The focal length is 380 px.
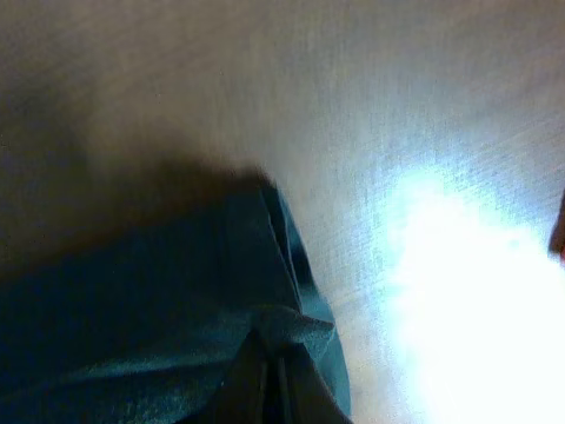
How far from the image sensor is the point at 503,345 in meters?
0.26

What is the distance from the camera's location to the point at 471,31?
183 mm

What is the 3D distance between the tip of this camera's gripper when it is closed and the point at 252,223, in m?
0.10

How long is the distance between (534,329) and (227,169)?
0.23 meters

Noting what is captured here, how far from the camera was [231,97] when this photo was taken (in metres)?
0.17

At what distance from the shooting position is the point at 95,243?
0.620ft

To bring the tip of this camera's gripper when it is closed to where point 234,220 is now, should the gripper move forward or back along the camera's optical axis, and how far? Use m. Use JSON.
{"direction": "forward", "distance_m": 0.095}

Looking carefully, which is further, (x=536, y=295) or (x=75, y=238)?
(x=536, y=295)

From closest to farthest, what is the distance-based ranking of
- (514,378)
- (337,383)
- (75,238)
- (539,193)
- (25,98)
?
1. (25,98)
2. (75,238)
3. (539,193)
4. (337,383)
5. (514,378)

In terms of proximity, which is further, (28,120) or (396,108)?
(396,108)

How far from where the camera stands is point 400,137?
0.20 metres

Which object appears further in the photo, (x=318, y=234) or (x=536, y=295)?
(x=536, y=295)

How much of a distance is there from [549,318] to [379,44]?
215 millimetres

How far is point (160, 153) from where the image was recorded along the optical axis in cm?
17.9

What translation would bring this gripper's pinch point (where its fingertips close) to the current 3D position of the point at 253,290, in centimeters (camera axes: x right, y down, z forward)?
(-1.2, 0.5, 9.9)

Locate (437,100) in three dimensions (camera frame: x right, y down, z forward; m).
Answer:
(0.077, -0.055, 0.192)

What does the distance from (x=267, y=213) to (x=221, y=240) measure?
0.088 feet

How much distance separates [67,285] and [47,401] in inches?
2.46

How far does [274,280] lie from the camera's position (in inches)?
7.59

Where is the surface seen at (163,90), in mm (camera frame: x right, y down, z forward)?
(-54, -55, 169)

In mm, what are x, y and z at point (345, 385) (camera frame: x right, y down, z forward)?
(41, 113, 250)

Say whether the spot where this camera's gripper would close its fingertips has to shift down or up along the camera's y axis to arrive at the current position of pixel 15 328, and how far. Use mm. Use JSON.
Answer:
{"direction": "down", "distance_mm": 25}

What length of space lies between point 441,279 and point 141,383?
0.593 ft

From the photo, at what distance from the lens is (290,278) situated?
0.20 meters

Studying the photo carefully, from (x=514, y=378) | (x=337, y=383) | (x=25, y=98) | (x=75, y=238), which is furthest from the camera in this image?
(x=514, y=378)

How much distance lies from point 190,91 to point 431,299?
184 millimetres

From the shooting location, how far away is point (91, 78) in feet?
0.53
